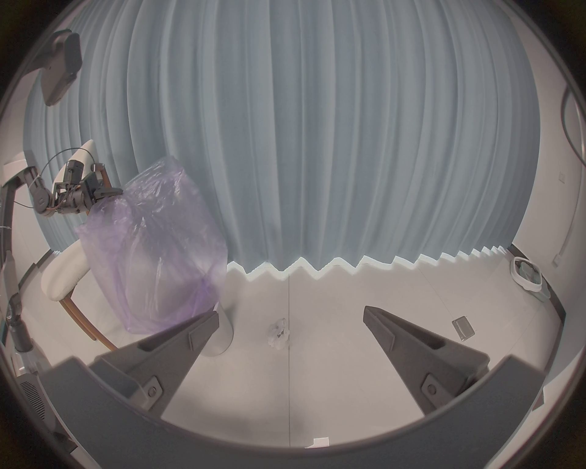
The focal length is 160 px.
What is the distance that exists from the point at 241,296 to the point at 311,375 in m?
0.44

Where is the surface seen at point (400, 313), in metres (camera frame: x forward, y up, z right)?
(0.559, -0.335, 0.468)

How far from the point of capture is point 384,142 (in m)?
0.47

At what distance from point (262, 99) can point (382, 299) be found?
0.92 m

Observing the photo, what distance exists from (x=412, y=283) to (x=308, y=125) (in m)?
0.88

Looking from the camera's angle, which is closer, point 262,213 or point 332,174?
point 332,174

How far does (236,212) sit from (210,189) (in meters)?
0.18

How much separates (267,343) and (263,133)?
0.75 meters

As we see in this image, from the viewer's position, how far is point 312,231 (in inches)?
28.31

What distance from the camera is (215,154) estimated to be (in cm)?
51.3

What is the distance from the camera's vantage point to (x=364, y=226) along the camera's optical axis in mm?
673

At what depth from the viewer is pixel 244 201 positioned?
63.3 centimetres

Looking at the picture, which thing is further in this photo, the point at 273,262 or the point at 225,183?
the point at 273,262

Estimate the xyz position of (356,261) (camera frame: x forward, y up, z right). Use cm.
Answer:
(78.7, -13.5, 33.6)

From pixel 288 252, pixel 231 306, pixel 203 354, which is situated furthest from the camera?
pixel 288 252

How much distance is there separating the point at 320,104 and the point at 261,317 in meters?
0.82

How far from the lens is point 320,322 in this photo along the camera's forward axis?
1.886ft

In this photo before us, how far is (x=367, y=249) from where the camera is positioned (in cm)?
81.1

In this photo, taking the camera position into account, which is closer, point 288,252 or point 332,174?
point 332,174

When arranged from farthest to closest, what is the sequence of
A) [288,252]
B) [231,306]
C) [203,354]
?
1. [288,252]
2. [231,306]
3. [203,354]

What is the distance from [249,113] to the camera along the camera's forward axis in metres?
0.48

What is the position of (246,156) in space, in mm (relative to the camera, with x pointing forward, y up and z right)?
(559, 305, -177)

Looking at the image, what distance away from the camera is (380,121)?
0.44 metres
